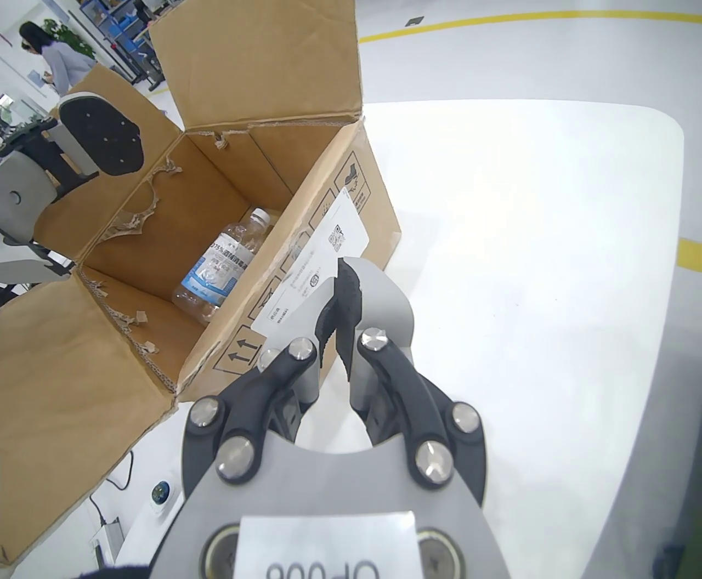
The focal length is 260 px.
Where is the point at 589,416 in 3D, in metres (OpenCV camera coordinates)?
(0.197, 0.106, 0.189)

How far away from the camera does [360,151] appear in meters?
0.21

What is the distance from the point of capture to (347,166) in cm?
20.4

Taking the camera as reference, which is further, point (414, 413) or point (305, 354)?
point (305, 354)

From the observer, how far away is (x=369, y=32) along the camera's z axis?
1.95m

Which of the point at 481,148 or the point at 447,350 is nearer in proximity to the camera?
the point at 447,350

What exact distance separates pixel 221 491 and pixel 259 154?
1.077 feet

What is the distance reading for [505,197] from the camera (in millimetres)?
296

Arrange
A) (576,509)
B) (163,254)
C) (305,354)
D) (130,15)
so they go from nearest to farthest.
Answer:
1. (305,354)
2. (576,509)
3. (163,254)
4. (130,15)

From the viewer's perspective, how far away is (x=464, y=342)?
0.829 feet

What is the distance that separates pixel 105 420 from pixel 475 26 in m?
2.32

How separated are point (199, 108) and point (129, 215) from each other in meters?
0.17

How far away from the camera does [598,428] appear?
0.18 m

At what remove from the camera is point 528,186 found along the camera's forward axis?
289 mm

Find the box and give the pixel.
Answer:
(248, 64)

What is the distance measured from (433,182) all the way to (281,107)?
0.21 m

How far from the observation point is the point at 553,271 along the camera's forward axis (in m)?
0.24

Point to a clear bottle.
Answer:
(219, 265)

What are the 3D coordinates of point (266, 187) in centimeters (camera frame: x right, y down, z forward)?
(-10.6, -13.5, 37.6)
